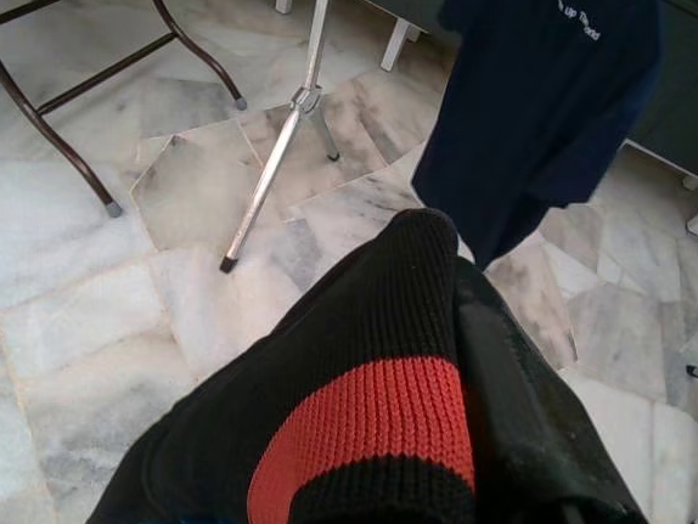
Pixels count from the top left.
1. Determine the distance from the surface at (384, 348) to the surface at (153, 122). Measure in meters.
1.303
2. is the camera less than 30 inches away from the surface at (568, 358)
No
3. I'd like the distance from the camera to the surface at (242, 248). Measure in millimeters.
1088
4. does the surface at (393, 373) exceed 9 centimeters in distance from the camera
No
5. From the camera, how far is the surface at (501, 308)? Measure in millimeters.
78
